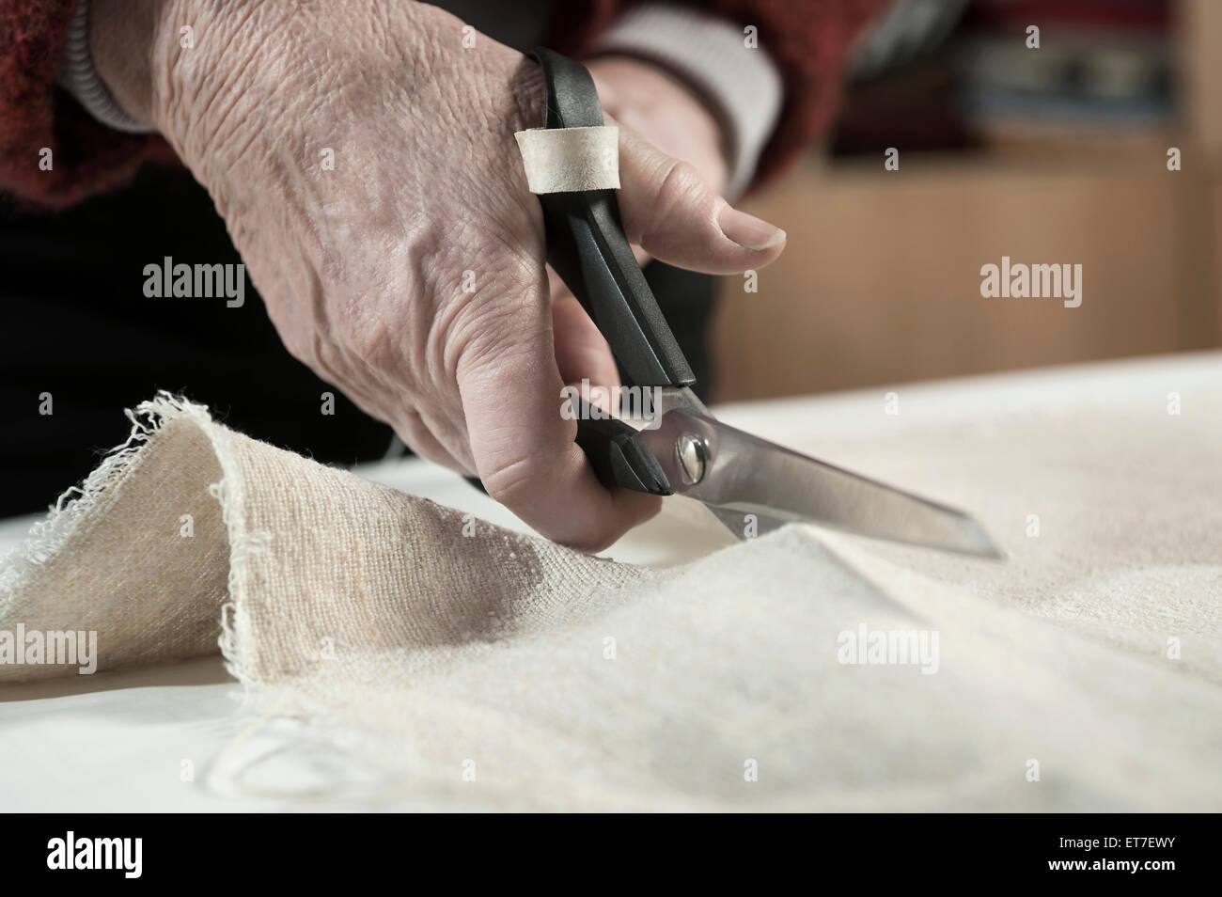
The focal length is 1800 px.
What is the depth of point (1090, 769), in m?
0.386
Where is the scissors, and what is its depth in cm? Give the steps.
Pixel: (679, 415)
Edge pixels: (536, 52), (997, 558)
Span in the image = √((997 - 536)² + (558 - 52)²) = 685 px
Real span ≈ 19.0 cm
Depth = focal length · real span / span in the image = 1800 · 19.0 / 685 = 49.9 cm
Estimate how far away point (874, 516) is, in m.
0.454
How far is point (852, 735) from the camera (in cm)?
40.1
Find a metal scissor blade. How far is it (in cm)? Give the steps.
Pixel: (798, 489)
Edge pixels: (642, 437), (1003, 555)
Span in the image = √((1003 - 642)² + (555 - 437)²) = 380 px
Real span ≈ 10.0 cm
Depth = focal length · real span / span in the image = 1800 · 10.0 / 380 = 47.4 cm
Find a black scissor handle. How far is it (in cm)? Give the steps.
Pixel: (605, 290)
Edge pixels: (557, 55), (649, 492)
Span in the image = √((649 - 557)² + (492 - 55)²) = 447 px
Real span ≈ 12.6 cm
Depth = focal length · real span / span in the image = 1800 · 12.6 / 447 = 50.7 cm
